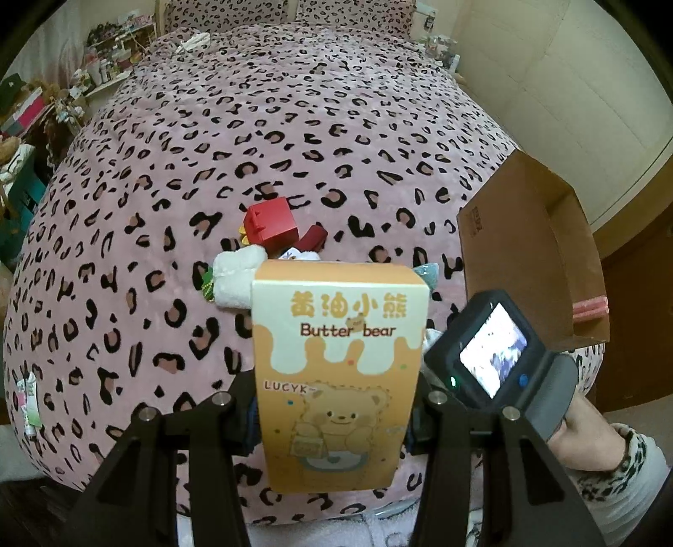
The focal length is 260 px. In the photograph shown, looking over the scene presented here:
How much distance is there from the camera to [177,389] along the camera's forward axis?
0.237 metres

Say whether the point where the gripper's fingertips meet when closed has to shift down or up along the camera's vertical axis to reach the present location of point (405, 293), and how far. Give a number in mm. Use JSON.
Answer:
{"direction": "up", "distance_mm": 31}

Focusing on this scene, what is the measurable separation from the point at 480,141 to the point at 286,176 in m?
0.521

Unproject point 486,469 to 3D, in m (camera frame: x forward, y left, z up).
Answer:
(0.054, -0.050, -0.059)

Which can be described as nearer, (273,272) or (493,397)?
(273,272)

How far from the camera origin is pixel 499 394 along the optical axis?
5.11 inches

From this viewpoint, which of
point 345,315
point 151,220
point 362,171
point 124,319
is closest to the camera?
point 345,315

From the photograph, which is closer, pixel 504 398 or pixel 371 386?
pixel 371 386

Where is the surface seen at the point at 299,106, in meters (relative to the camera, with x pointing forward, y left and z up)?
(0.447, 0.063, 0.363)

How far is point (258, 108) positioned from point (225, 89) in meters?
0.174

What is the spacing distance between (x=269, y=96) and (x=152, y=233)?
39.5 cm

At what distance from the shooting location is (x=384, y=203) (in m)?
0.359

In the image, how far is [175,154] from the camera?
35.7 centimetres

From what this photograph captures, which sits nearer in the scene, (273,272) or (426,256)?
(273,272)

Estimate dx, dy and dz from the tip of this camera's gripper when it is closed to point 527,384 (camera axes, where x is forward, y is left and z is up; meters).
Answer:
(0.000, -0.138, -0.037)

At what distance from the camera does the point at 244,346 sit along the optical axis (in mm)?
271

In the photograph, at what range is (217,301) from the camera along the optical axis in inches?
10.65

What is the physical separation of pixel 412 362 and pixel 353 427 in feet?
0.097

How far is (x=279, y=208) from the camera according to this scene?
29.6 centimetres

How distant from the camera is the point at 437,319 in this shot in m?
0.316

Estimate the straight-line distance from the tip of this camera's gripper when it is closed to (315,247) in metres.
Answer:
0.189

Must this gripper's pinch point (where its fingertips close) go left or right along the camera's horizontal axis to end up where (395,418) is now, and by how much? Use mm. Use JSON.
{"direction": "right", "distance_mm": 22}

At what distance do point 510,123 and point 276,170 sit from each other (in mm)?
1490

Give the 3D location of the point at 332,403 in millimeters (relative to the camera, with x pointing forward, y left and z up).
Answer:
(75, -1, -39)

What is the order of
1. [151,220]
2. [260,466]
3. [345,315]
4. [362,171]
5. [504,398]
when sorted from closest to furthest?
1. [345,315]
2. [504,398]
3. [260,466]
4. [151,220]
5. [362,171]

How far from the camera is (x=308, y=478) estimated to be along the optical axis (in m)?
0.080

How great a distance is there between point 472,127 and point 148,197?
77.8 centimetres
